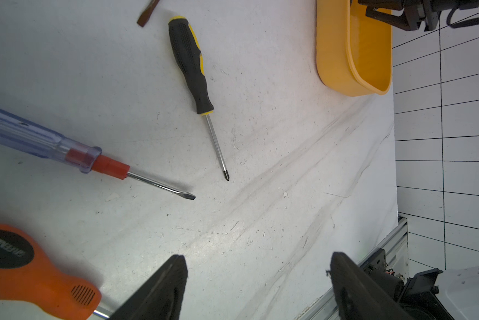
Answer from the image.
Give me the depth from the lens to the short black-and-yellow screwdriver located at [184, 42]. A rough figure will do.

167 mm.

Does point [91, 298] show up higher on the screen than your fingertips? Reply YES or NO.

NO.

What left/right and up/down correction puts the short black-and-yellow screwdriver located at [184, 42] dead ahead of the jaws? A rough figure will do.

60 mm to the left; 97 mm up.

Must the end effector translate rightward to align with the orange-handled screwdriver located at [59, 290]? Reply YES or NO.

NO.

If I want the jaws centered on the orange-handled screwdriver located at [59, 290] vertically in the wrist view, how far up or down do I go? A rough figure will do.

44 mm down.

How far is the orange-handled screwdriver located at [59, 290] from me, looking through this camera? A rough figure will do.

125 mm.

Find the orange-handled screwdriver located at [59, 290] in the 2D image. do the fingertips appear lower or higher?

Higher.

